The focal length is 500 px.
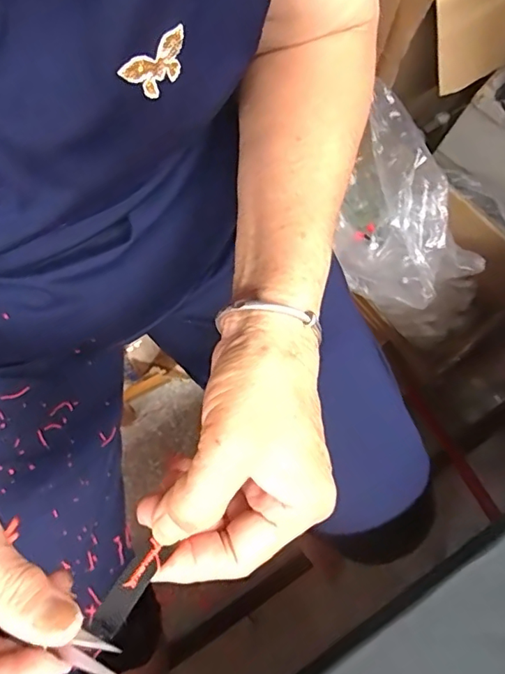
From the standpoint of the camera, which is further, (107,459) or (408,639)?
(107,459)

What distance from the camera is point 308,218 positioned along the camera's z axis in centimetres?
25.3

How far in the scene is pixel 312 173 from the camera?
0.880 ft

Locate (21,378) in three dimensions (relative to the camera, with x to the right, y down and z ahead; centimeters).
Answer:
(-18.8, 3.2, 39.2)

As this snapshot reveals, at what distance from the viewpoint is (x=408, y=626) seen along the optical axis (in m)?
0.303

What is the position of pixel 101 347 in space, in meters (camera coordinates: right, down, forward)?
(-0.117, 0.007, 0.376)

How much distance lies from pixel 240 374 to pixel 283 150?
13.3 cm

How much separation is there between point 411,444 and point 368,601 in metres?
0.696

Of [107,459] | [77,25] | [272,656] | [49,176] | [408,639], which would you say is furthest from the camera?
[272,656]

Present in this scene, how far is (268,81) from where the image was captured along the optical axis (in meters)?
0.282

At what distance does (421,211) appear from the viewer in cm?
78.6

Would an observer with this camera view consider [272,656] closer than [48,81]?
No

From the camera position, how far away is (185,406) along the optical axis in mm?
1064

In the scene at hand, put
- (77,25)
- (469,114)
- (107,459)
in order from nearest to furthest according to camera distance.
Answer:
(77,25)
(107,459)
(469,114)

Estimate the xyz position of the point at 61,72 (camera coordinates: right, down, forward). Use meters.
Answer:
(-0.071, -0.099, 0.173)

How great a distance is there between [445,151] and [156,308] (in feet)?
2.479

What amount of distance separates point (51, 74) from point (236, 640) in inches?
40.85

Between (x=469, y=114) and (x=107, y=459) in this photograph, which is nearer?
(x=107, y=459)

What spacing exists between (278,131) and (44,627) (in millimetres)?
258

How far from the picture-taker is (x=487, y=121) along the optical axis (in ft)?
2.621

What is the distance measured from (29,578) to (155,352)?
31.4cm

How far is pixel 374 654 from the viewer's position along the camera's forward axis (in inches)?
11.84

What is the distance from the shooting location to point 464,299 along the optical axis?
3.038 ft
